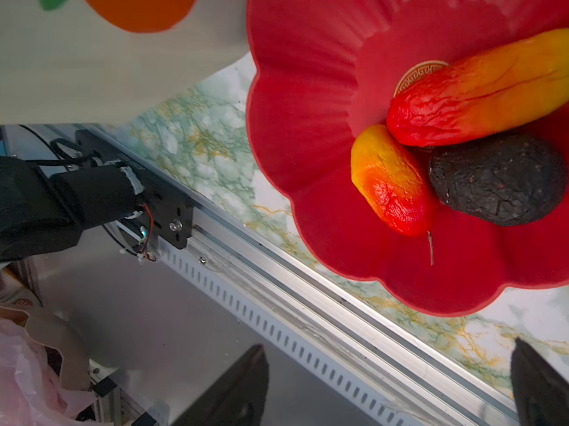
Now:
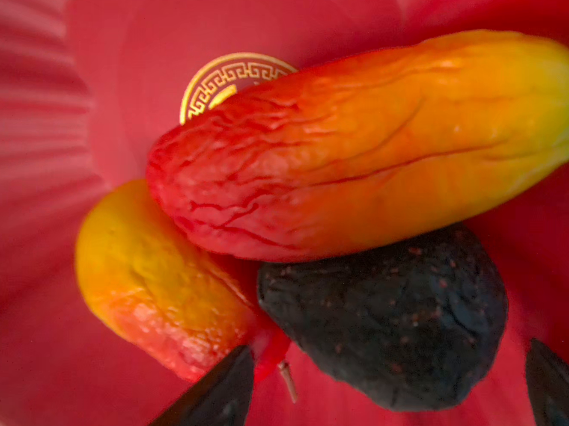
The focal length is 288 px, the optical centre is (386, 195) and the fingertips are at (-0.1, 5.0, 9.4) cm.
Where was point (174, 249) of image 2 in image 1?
[393, 149]
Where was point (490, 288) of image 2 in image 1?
[551, 150]
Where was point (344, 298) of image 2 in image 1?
[477, 156]
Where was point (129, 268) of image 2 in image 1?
[377, 154]
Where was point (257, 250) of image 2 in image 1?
[437, 136]
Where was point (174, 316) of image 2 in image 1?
[392, 173]
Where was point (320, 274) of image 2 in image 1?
[461, 152]
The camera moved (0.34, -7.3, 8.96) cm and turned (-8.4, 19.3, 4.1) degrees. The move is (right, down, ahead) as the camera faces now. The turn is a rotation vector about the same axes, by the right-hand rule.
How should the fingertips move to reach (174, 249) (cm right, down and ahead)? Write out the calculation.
Same point in image 1: (393, 149)
Lens distortion: small
Without the rotation = (393, 149) rotated by (8.4, -19.3, -4.1) degrees = (286, 103)
Shift in y = 103 − 249 = -146 px
Pixels from centre = 103 − 195 = -92 px
Depth = (focal length × move down − pixels from centre × move ahead) / shift = (288 × (-7.3) − (-92) × 8.96) / (-146) = (-2102.4 − (-824.32)) / (-146) = -1278.08 / (-146) = 8.8 cm
Right of the camera ≈ -6.5 cm
Down from the camera ≈ 1.5 cm
From the fingertips = (right, down, depth) − fingertips = (-6.5, 1.5, 8.8) − (-0.1, 5.0, 9.4) = (-6.4, -3.5, -0.6) cm
Between the fingers? no
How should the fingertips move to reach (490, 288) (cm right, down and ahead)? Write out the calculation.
Same point in image 1: (551, 150)
Lens distortion: small
Without the rotation = (551, 150) rotated by (8.4, -19.3, -4.1) degrees = (438, 106)
Shift in y = 106 − 288 = -182 px
Pixels from centre = 106 − 195 = -89 px
Depth = (focal length × move down − pixels from centre × move ahead) / shift = (288 × (-7.3) − (-89) × 8.96) / (-182) = (-2102.4 − (-797.44)) / (-182) = -1304.96 / (-182) = 7.2 cm
Right of the camera = (x − centre x) × depth / focal length = (490 − 386) × 7.2 / 288 = 2.6 cm
Down from the camera = (y − centre y) × depth / focal length = (288 − 195) × 7.2 / 288 = 2.3 cm
From the fingertips = (right, down, depth) − fingertips = (2.6, 2.3, 7.2) − (-0.1, 5.0, 9.4) = (2.7, -2.7, -2.2) cm
Between the fingers? no
